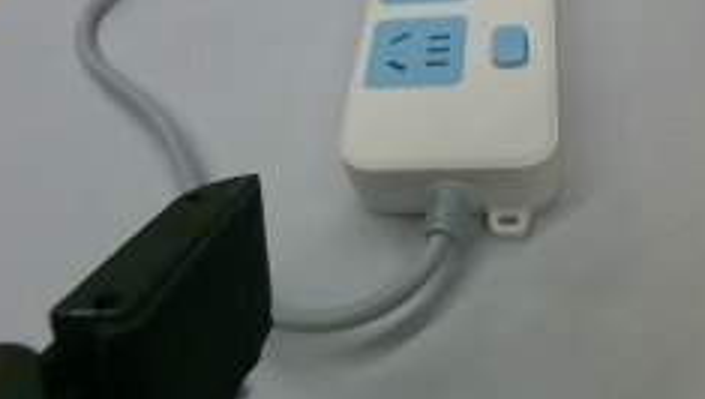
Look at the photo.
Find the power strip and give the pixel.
<451, 37>
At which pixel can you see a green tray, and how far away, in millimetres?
not in frame
